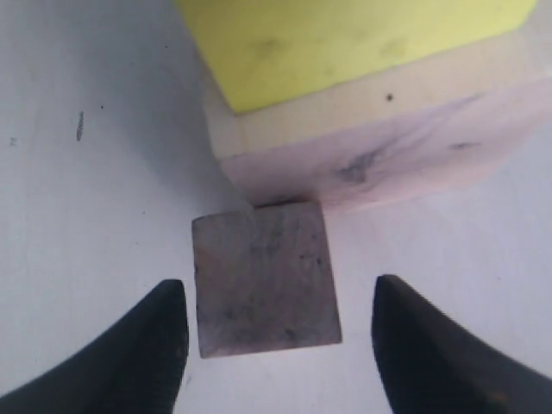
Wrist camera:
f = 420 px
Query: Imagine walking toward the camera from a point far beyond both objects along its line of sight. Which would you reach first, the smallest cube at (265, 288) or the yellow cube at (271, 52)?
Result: the smallest cube
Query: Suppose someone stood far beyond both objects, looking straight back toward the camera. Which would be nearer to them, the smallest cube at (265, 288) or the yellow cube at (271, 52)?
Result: the smallest cube
